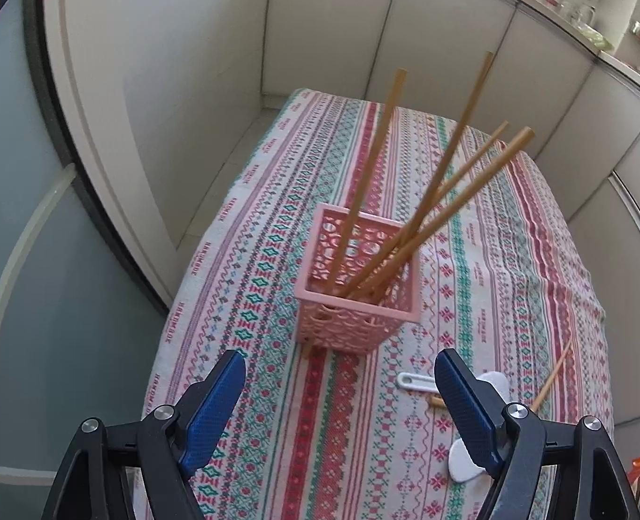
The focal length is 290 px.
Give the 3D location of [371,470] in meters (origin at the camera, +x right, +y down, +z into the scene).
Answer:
(0.040, 0.176, 0.193)

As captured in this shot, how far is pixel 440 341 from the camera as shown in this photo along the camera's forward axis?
0.875 feet

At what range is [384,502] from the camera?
176 millimetres

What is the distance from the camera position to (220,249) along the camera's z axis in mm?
293

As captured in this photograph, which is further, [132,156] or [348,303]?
[132,156]

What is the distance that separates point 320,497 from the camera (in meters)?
0.17

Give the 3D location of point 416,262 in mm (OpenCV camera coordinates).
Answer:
(66, 1, 189)

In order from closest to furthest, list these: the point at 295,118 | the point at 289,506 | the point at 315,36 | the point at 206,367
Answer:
the point at 289,506 → the point at 206,367 → the point at 295,118 → the point at 315,36

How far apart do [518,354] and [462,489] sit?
0.555 ft

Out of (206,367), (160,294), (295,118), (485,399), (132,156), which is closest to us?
(485,399)

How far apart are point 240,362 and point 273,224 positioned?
0.23 metres

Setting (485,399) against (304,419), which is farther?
(304,419)

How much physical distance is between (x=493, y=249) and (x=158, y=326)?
0.53 metres

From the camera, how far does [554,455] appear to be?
46 millimetres

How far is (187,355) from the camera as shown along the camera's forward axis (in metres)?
0.23

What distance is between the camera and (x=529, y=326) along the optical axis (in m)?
0.29

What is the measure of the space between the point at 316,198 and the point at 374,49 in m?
0.82

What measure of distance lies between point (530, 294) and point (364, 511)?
33.3 cm

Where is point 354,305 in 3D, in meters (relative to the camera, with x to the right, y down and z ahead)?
(0.020, 0.027, 0.169)

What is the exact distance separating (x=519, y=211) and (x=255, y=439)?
51.8 cm

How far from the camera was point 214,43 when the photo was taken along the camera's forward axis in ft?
1.72

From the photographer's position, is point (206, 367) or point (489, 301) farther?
point (489, 301)

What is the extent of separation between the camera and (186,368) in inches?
8.71
